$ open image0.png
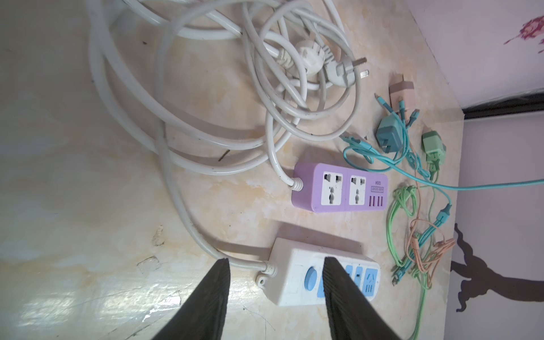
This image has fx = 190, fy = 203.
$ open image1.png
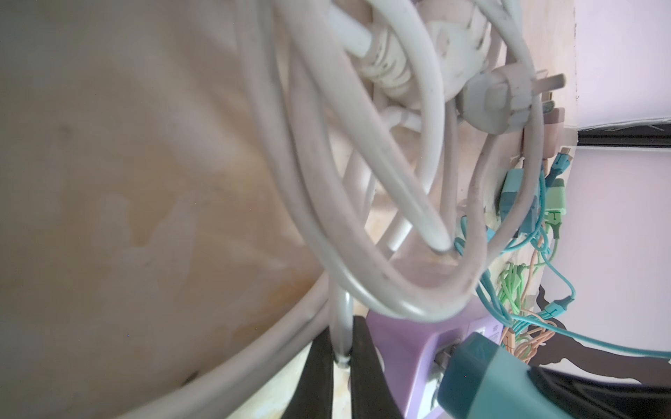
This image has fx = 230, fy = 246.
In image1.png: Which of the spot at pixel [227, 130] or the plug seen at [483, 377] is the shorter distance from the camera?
the spot at pixel [227, 130]
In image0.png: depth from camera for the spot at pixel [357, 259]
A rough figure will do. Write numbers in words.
two hundred forty-five millimetres
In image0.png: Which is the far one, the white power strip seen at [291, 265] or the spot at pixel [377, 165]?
the spot at pixel [377, 165]
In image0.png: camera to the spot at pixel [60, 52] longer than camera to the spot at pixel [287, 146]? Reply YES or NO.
NO
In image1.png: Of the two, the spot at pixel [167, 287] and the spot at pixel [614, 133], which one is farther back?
the spot at pixel [614, 133]
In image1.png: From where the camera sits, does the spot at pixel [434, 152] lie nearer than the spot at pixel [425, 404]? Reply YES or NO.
YES
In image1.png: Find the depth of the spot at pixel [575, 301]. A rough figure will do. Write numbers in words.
five hundred ninety-seven millimetres
